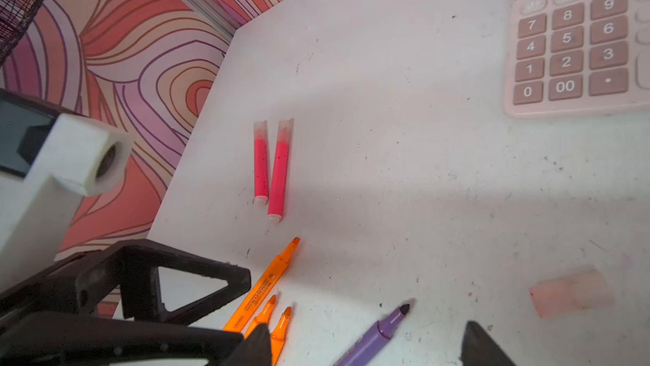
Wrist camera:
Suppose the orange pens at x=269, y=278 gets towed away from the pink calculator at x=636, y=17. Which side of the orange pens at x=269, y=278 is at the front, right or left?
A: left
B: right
A
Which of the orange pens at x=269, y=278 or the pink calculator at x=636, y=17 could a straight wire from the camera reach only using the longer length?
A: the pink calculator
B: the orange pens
B
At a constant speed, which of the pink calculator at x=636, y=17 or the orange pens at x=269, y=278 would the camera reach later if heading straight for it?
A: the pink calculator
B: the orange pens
B
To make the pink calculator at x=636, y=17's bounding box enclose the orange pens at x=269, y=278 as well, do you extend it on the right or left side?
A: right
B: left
B
